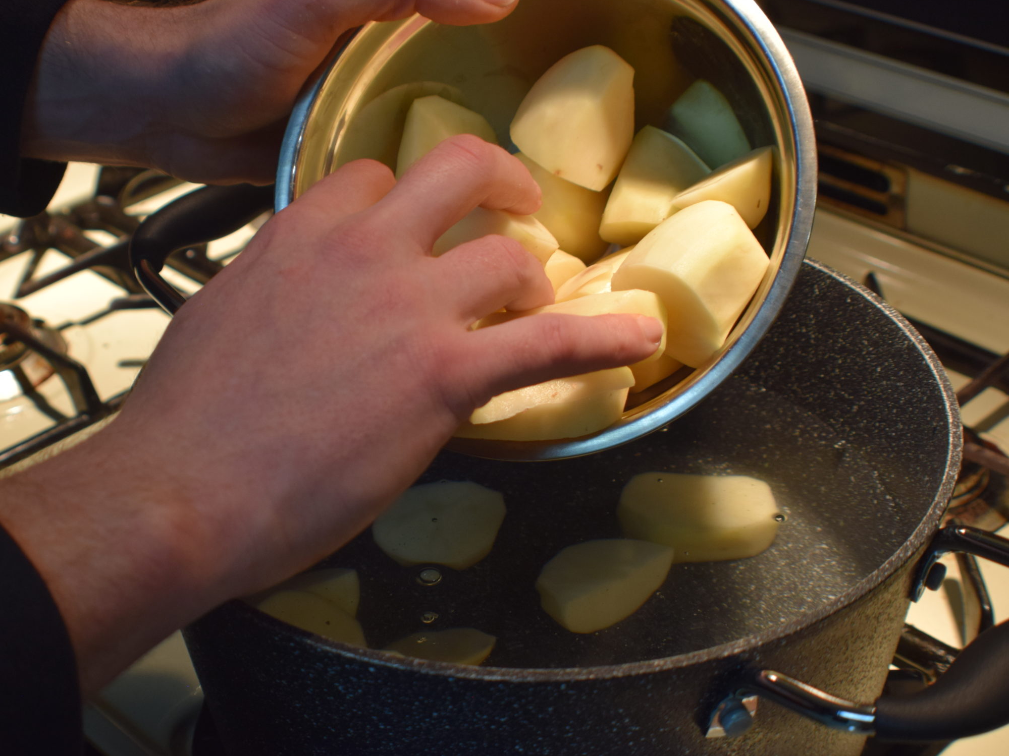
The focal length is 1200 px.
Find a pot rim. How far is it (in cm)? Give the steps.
Pixel: (712, 652)
Endpoints: (273, 632), (960, 456)
Size in the image = √((960 - 273)² + (632 - 456)²) = 709 px
True size ≈ 24.0 cm
Distance = focal length × true size / size in the image = 1200 × 24.0 / 709 = 40.6 cm
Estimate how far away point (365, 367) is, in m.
0.432
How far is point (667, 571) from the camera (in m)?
0.599
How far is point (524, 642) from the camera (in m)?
0.573
